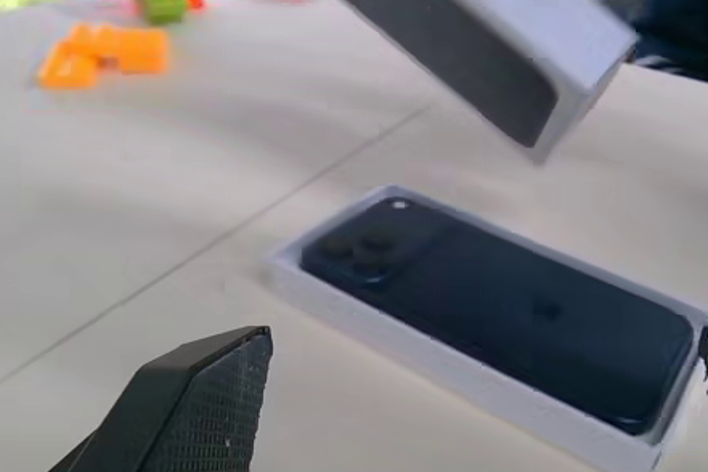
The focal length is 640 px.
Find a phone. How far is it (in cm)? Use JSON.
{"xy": [585, 341], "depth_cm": 23.9}
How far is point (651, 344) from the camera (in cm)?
24.2
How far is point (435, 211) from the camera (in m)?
0.30
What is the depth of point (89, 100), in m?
0.41
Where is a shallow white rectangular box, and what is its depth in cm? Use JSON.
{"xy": [628, 456], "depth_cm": 20.9}
